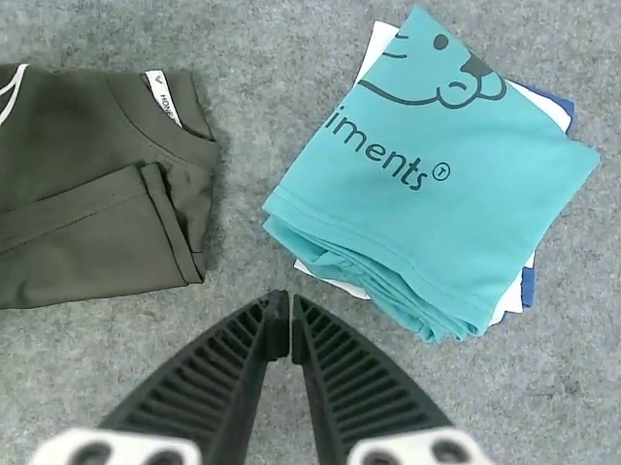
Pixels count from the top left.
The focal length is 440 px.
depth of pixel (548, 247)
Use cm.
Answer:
33.1 centimetres
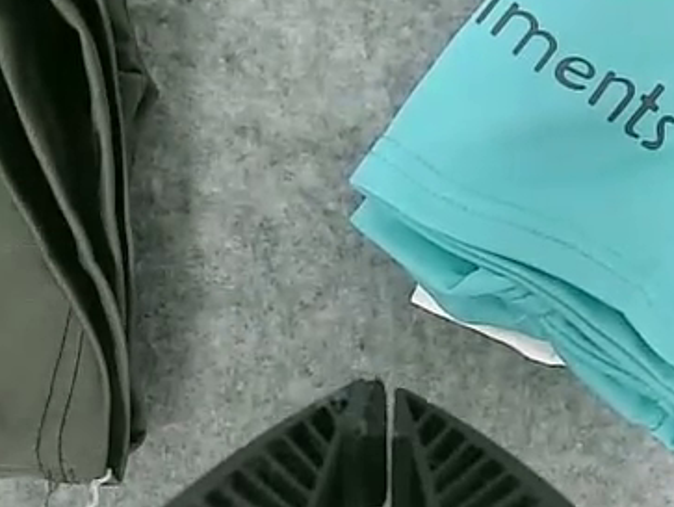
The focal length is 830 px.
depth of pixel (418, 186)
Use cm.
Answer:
24.7 centimetres
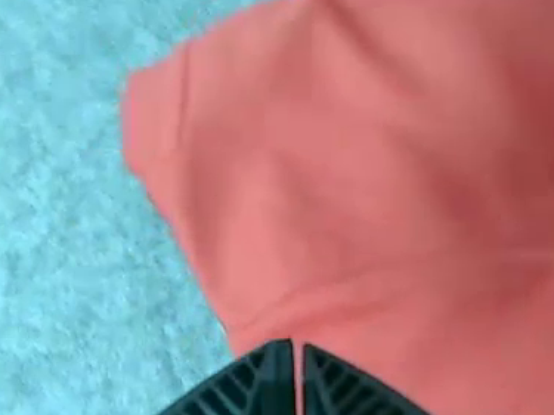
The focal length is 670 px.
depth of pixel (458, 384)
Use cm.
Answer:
20.9 centimetres
